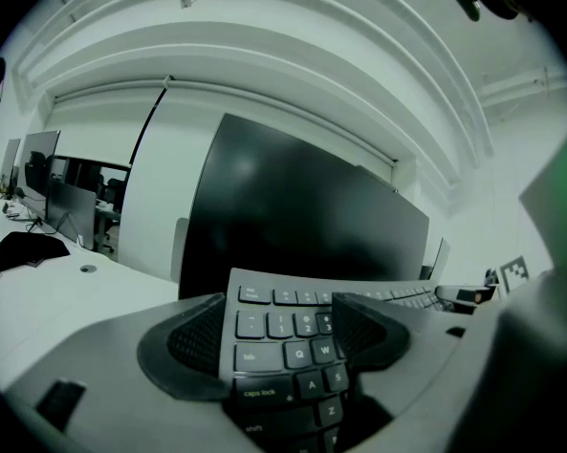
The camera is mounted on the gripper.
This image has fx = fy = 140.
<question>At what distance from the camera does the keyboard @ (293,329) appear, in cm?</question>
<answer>approximately 7.8 centimeters</answer>
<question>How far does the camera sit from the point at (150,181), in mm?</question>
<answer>approximately 614 millimeters</answer>
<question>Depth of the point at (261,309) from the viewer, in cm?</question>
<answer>approximately 8.5 centimeters</answer>
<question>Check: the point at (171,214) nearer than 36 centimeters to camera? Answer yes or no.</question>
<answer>no</answer>
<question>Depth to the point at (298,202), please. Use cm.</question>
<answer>approximately 18.3 centimeters</answer>
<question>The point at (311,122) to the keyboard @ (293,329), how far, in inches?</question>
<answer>approximately 41.0 inches</answer>
